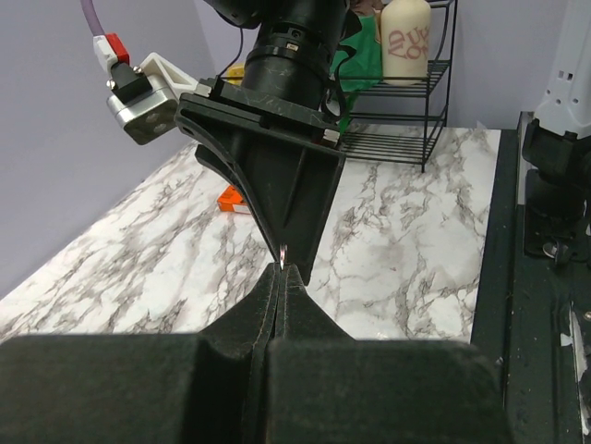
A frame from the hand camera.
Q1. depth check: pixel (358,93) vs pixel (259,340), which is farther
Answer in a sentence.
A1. In this photo, of pixel (358,93) and pixel (259,340), the more distant one is pixel (358,93).

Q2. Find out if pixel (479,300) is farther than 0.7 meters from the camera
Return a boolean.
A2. False

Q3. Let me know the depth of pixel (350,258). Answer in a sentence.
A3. From the viewpoint of this photo, pixel (350,258) is 0.534 meters away.

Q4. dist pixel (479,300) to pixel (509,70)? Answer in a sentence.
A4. Pixel (479,300) and pixel (509,70) sit about 0.502 meters from each other.

